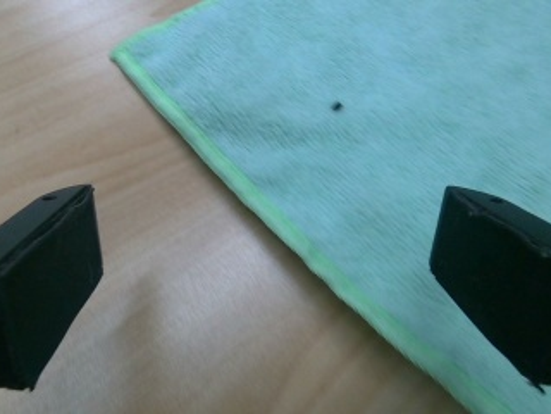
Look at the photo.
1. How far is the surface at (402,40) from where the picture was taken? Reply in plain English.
That's 184 mm.
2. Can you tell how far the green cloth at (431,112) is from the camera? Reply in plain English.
The depth is 165 mm.
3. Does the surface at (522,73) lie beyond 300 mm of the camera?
No
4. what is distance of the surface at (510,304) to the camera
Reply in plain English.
Close to 77 mm.
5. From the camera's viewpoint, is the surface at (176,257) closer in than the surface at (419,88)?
Yes
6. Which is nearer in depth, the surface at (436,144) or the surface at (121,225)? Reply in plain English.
The surface at (121,225) sits closer.
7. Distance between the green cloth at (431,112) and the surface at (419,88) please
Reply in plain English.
Looks like 14 mm.
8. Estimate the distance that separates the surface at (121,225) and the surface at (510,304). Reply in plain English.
It comes to 114 mm.
